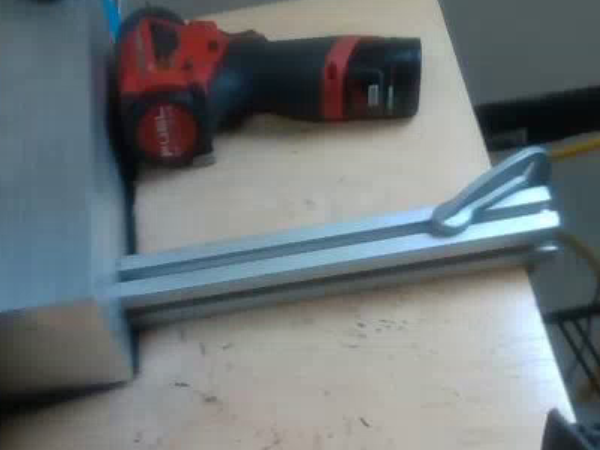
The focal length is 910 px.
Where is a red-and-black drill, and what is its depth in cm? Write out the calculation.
Pixel: (193, 78)
Edge pixels: (119, 81), (408, 116)
Size in pixels = √((408 - 119)² + (116 - 81)²) = 291 px
True size ≈ 18.6 cm
Depth = focal length · true size / size in pixels = 910 · 18.6 / 291 = 58.2 cm
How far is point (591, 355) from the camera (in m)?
1.375
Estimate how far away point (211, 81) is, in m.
0.568
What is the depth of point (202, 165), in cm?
60.2
